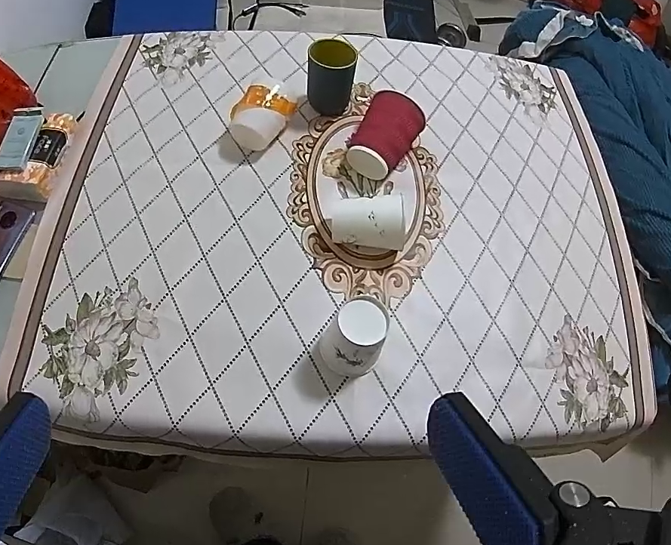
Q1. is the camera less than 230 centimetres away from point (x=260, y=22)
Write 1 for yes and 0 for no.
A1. 1

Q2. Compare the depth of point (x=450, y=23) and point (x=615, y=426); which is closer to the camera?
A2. point (x=615, y=426)

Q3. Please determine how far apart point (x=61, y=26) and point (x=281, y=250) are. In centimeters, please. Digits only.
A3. 98.5

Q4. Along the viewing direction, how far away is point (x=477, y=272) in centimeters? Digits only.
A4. 60.7

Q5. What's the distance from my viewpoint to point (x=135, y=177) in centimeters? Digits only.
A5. 60.9

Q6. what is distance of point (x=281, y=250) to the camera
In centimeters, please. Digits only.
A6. 58.5

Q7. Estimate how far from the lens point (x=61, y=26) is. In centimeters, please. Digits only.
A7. 96.0

